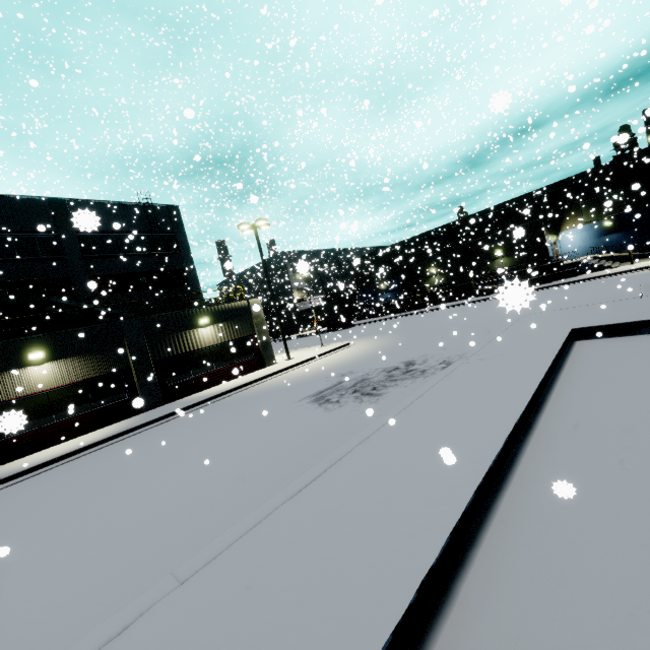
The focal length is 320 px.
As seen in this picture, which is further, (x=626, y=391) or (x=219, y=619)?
(x=626, y=391)

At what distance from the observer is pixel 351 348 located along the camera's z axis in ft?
74.6

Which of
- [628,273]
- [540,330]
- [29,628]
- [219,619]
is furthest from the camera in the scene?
[628,273]

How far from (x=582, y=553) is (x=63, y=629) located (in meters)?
6.18

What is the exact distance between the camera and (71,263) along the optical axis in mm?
22438

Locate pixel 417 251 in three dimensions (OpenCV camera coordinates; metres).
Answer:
(14.75, -11.69, 51.59)

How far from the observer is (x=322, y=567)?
11.8 ft

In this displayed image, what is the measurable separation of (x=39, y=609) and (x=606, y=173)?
5106cm

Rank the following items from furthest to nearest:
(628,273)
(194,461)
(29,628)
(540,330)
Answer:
(628,273) > (540,330) > (194,461) > (29,628)

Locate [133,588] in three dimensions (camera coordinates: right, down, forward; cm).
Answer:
(-261, 360, 443)

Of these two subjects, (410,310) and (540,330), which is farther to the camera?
(410,310)

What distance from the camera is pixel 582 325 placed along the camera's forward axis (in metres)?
11.5

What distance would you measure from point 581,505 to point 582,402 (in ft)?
11.6

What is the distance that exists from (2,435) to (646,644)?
64.2 ft

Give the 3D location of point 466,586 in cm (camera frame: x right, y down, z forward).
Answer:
(150, 278, 345)

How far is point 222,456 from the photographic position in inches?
335

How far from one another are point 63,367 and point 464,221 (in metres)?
46.8

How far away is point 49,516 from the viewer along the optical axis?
755 centimetres

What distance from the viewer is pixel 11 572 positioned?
5.61 metres

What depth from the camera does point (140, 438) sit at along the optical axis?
41.8 ft

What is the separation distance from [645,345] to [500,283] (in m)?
28.9

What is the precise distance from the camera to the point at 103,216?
961 inches

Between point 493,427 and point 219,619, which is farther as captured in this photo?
point 493,427
